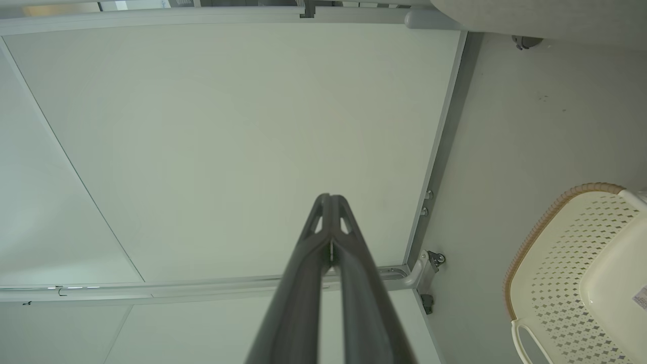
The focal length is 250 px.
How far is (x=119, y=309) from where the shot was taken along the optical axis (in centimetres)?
93.2

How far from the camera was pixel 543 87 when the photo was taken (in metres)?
0.494

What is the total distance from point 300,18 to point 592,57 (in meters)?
0.587

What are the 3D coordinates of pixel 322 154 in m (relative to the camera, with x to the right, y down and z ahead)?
(0.000, -0.088, 0.800)

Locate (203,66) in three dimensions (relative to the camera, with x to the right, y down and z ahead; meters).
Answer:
(-0.311, -0.300, 0.639)

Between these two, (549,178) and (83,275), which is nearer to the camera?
(549,178)

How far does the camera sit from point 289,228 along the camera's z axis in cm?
95.3

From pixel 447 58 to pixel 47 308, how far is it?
1.696m

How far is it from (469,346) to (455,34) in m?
0.945

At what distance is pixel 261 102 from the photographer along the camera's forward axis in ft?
2.298

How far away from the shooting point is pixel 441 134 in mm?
791

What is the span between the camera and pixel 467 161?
754mm

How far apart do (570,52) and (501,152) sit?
0.815 feet

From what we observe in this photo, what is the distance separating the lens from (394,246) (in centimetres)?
105.8

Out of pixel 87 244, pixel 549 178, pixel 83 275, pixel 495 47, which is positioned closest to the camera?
pixel 549 178

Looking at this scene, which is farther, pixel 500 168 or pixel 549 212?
pixel 500 168

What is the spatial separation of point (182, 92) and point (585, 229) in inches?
35.27

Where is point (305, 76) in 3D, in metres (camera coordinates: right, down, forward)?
(-0.047, -0.287, 0.672)

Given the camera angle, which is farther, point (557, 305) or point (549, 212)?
point (557, 305)

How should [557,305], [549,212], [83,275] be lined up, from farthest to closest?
1. [83,275]
2. [557,305]
3. [549,212]

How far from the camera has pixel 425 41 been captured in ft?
2.110

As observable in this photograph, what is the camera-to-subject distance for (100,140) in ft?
2.321

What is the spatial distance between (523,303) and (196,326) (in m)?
0.988
